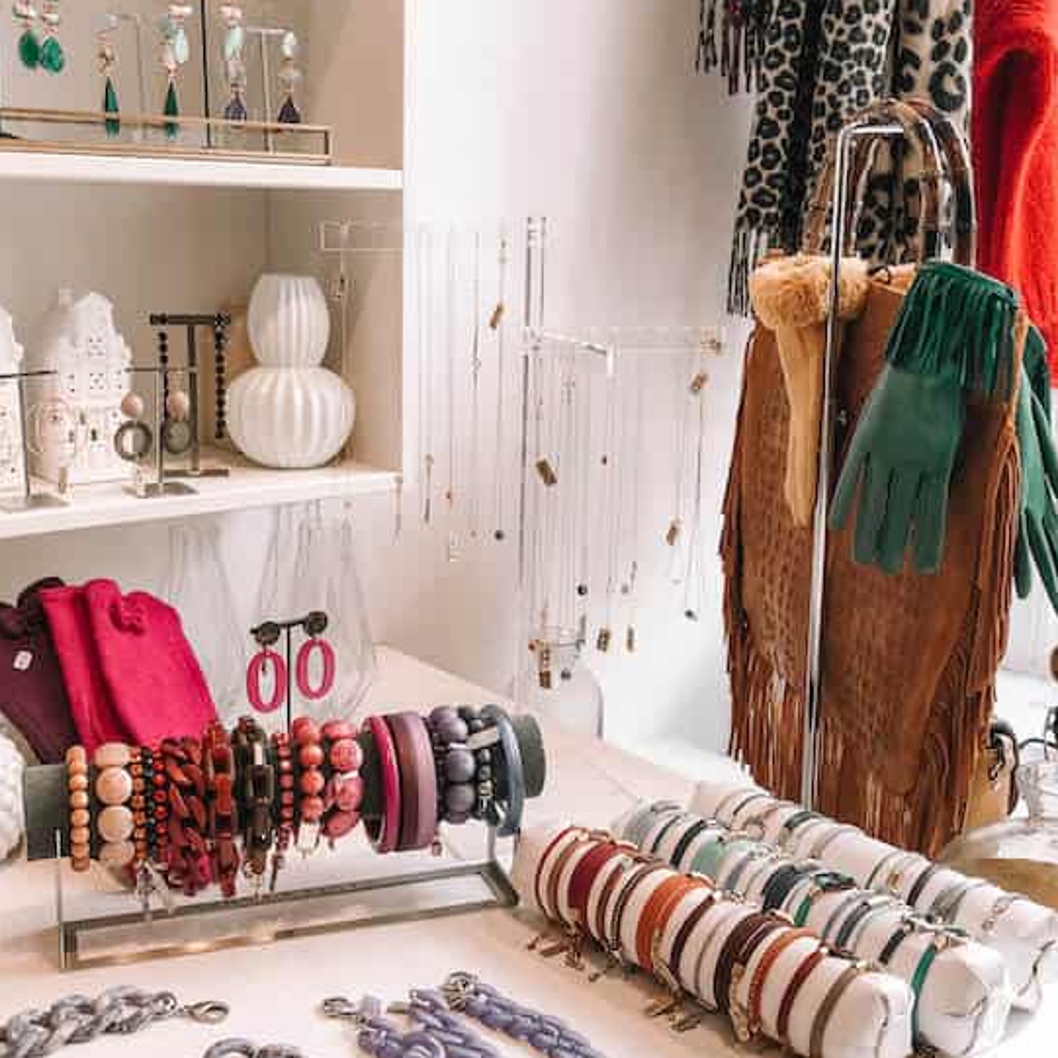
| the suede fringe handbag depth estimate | 155 centimetres |
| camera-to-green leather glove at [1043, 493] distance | 144 centimetres |
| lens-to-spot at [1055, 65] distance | 187 centimetres |
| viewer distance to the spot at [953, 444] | 141 centimetres |
